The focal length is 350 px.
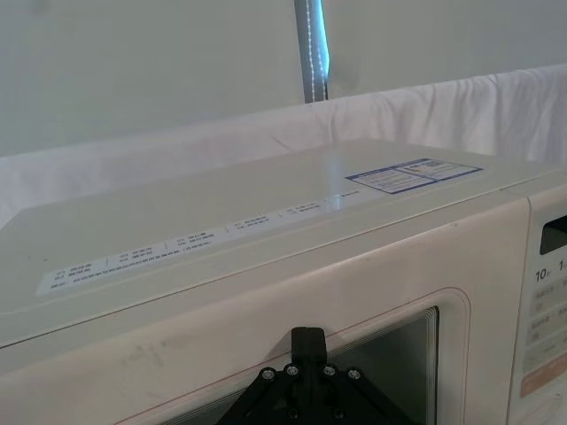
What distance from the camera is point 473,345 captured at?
0.234 metres

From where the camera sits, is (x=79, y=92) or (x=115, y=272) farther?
(x=79, y=92)

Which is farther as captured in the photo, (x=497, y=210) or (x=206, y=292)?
(x=497, y=210)

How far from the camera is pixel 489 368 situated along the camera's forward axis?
25.0cm

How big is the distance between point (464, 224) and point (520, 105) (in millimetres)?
650

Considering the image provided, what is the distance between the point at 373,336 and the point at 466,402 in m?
0.119

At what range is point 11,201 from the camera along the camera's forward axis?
427 millimetres

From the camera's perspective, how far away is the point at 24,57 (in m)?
0.602

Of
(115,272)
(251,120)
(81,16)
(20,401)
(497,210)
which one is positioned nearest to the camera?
(20,401)

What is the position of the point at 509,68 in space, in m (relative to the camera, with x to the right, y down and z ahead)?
(0.622, -0.403, 0.966)

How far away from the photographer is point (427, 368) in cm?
22.7

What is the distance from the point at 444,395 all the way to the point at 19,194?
0.499m

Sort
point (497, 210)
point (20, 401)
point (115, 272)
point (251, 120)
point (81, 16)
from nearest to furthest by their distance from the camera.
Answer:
point (20, 401) < point (115, 272) < point (497, 210) < point (251, 120) < point (81, 16)

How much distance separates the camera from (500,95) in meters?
0.668

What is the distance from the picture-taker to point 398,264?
18.8 cm

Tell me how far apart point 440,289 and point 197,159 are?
378 mm

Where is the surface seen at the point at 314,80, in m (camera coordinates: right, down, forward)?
(0.063, -0.298, 0.783)

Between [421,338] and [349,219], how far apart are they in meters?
0.086

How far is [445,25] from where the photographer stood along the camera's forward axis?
0.870 m

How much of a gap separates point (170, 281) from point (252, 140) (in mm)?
364

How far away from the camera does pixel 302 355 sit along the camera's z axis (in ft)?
0.526

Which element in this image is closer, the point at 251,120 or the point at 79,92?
the point at 251,120

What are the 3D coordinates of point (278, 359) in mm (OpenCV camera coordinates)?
(-4, 74, 177)
